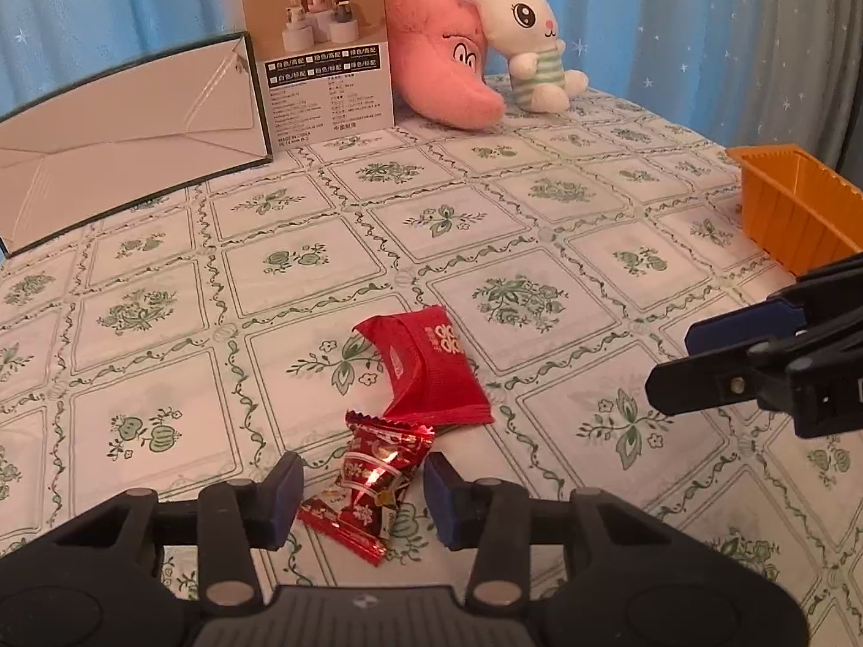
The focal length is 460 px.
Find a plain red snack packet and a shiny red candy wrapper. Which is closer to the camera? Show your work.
Plain red snack packet: at (432, 377), depth ≈ 17.8 cm
Shiny red candy wrapper: at (353, 513), depth ≈ 15.1 cm
Depths: 15.1 < 17.8
Answer: shiny red candy wrapper
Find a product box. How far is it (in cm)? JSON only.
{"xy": [316, 24], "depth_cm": 33.2}
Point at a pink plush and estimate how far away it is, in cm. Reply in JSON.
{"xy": [438, 46], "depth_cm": 38.7}
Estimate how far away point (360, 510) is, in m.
0.15
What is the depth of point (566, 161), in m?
0.35
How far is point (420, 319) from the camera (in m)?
0.20
